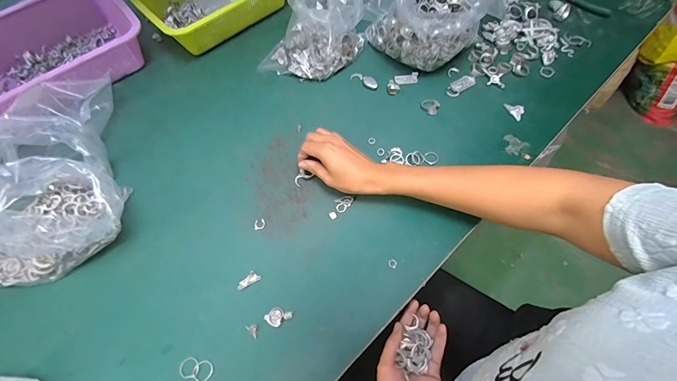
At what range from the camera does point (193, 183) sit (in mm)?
493

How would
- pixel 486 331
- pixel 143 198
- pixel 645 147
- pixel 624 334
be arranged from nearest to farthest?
pixel 624 334 → pixel 143 198 → pixel 486 331 → pixel 645 147

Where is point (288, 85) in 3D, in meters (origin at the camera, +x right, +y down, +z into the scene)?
(-0.086, -0.181, 0.583)

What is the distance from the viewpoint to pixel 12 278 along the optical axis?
1.369ft

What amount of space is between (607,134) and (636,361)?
5.037ft

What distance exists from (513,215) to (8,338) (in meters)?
0.607

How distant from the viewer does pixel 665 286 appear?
0.792ft

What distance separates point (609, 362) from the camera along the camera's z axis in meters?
0.208

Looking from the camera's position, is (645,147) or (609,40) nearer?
(609,40)

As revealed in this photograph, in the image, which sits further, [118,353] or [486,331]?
[486,331]

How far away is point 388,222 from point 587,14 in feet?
1.843

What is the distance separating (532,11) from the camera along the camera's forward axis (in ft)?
2.018

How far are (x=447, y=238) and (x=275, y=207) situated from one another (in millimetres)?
232

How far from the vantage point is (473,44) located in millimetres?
599

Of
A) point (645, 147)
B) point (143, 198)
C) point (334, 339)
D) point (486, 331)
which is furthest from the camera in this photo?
point (645, 147)

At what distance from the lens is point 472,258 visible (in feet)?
3.741

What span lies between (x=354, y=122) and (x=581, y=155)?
1260 millimetres

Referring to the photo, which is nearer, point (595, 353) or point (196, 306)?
point (595, 353)

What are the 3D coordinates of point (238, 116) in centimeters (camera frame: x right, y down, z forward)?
(-16.2, -12.0, 55.2)

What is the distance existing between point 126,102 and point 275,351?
0.492 metres

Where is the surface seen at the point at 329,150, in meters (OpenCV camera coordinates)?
(-0.011, -0.051, 0.427)

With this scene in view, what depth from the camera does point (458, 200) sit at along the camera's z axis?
403 mm

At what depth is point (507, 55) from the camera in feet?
1.920
